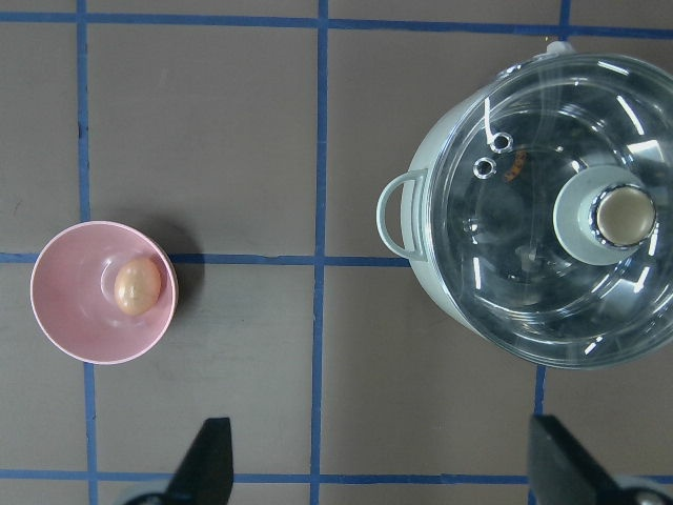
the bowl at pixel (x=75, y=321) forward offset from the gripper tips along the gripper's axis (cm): 31.5
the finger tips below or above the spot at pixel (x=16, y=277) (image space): below
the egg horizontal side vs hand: left
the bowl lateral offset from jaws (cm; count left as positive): 27.2
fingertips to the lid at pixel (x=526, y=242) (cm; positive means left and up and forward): (-16.4, 3.7, 30.4)
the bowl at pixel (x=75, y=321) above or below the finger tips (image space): above
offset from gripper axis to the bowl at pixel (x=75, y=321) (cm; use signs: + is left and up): (27.2, -4.2)
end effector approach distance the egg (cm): 31.1
